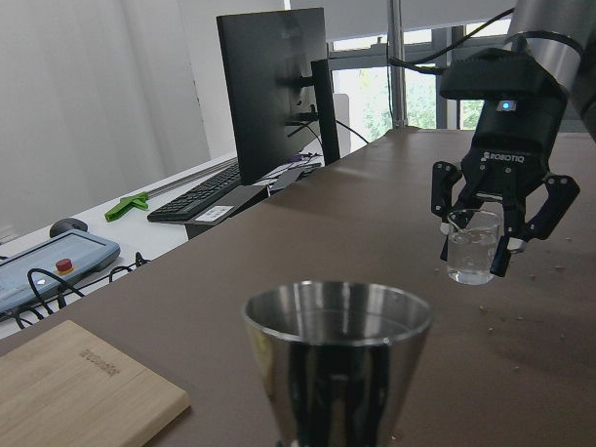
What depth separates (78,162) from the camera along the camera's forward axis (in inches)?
100.11

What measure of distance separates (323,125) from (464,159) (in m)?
0.66

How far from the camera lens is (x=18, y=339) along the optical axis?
0.56m

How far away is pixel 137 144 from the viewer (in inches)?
100.39

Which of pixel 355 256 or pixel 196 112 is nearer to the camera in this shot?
pixel 355 256

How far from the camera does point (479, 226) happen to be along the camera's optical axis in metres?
0.40

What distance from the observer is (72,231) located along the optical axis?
1082 millimetres

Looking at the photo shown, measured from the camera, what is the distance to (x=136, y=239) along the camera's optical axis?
1.07 metres

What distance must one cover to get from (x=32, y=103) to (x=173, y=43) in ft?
2.65

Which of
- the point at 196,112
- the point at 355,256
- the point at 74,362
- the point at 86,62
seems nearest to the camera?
the point at 74,362

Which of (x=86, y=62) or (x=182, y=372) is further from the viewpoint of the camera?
(x=86, y=62)

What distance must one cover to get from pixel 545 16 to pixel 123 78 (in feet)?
7.75

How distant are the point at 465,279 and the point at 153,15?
2240mm

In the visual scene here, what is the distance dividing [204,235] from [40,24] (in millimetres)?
2157

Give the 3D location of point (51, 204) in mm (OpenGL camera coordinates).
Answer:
(-1347, 104, -2460)

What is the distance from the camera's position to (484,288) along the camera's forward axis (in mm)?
533

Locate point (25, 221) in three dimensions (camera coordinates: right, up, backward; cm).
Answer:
(-143.3, 1.3, -237.0)

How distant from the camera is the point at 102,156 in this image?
2646 millimetres

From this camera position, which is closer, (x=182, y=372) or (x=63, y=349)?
(x=182, y=372)

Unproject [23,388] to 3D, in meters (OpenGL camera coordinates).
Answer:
(-0.276, -0.166, -0.452)

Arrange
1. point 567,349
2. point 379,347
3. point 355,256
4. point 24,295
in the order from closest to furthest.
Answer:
1. point 379,347
2. point 567,349
3. point 355,256
4. point 24,295

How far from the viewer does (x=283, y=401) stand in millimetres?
137

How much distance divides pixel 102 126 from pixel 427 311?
2.80 m
